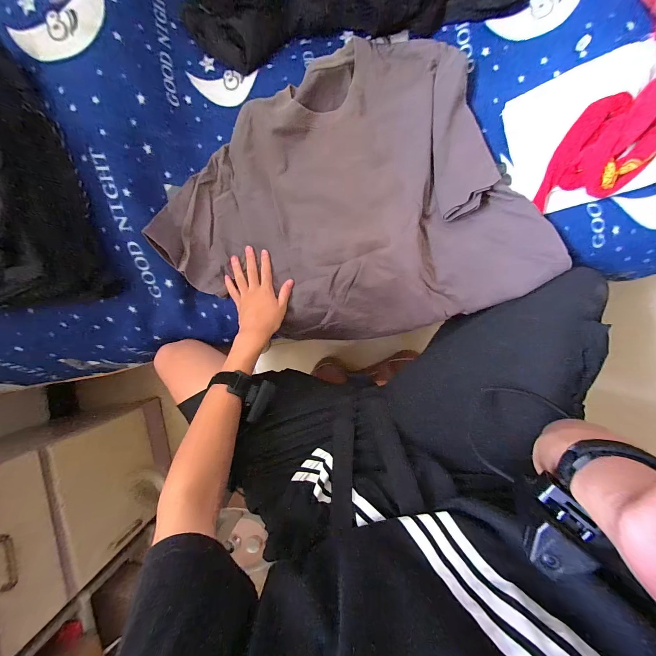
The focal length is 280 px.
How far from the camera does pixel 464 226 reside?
471 mm

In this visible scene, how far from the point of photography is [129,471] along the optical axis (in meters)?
1.027

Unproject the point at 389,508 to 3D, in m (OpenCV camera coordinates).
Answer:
(0.079, 0.235, 0.360)

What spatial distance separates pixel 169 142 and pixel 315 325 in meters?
0.432

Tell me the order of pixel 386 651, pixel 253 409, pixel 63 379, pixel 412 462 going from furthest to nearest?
pixel 63 379
pixel 253 409
pixel 412 462
pixel 386 651

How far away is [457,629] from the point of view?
232mm

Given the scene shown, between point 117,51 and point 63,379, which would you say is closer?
point 117,51

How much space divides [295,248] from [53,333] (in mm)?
505

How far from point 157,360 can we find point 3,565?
59.6 cm

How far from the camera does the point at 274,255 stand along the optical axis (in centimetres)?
52.7

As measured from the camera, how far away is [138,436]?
106.3 centimetres

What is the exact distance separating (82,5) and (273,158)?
14.66 inches

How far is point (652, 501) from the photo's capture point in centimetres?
10.3

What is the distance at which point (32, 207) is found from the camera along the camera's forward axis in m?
0.419

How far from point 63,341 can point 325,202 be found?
597mm

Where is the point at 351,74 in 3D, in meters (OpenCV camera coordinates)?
(0.044, -0.471, 0.515)

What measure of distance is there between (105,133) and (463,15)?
2.143 feet

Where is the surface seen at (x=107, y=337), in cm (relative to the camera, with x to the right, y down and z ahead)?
(-45.3, 2.0, 57.0)

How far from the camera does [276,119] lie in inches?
20.03

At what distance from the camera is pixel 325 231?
0.503 m

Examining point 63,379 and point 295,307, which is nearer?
point 295,307

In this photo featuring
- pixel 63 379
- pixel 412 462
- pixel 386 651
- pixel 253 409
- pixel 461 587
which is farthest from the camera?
pixel 63 379

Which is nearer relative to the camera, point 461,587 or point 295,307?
point 461,587
